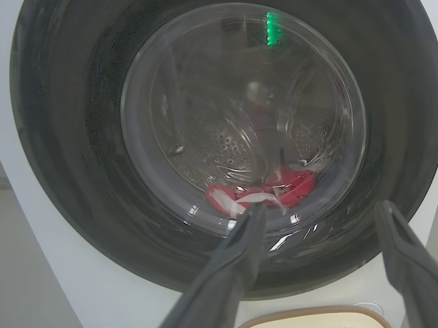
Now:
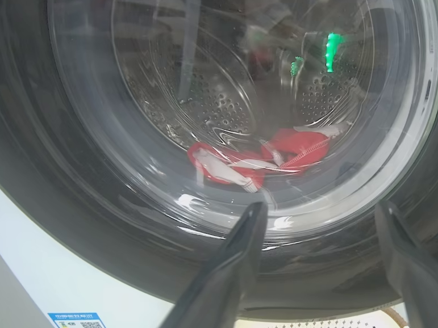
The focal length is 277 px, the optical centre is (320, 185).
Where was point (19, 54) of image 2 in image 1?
[91, 132]
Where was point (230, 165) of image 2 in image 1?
[238, 201]
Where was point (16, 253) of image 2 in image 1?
[70, 278]
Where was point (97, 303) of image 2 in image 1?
[131, 319]
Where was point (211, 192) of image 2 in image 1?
[224, 222]
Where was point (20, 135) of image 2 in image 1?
[89, 187]
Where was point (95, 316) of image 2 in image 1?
out of view
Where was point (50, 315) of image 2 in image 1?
out of view
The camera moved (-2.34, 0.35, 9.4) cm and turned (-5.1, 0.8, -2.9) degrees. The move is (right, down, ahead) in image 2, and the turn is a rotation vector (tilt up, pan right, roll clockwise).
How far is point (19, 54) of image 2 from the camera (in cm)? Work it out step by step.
In image 1: (91, 132)
Lens distortion: too large to triangulate
Depth ≈ 20.4 cm
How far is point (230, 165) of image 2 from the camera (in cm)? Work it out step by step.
In image 1: (238, 201)
Lens distortion: small
With the camera's turn undone = (238, 201) rotated by (5.1, -0.8, 2.9) degrees = (234, 172)
Shift in y = 172 - 165 = 7 px, too small to triangulate
Depth ≈ 35.3 cm
